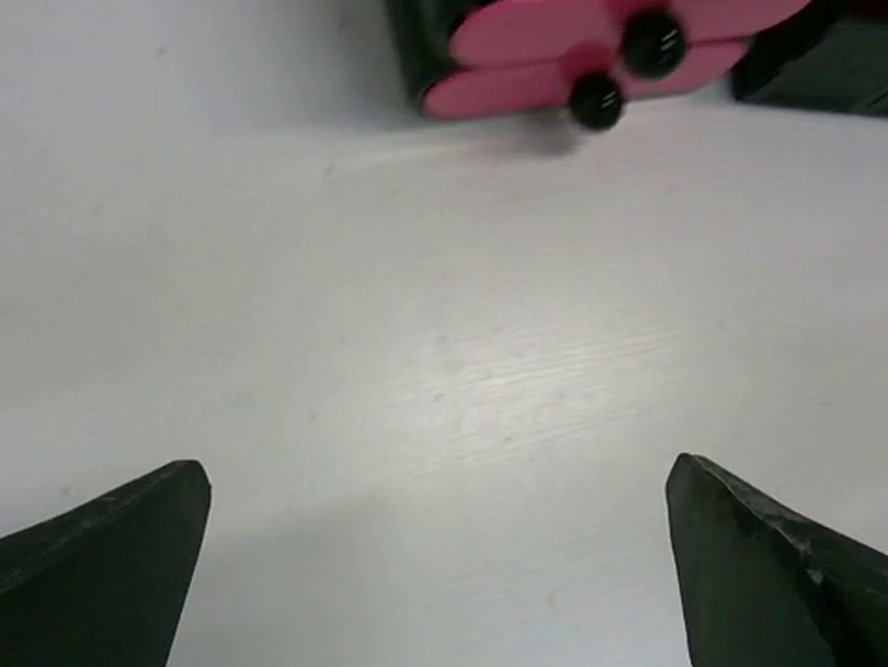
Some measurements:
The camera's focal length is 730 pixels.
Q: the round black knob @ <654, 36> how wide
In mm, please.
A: 27
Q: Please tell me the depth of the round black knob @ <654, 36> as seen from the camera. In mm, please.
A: 311
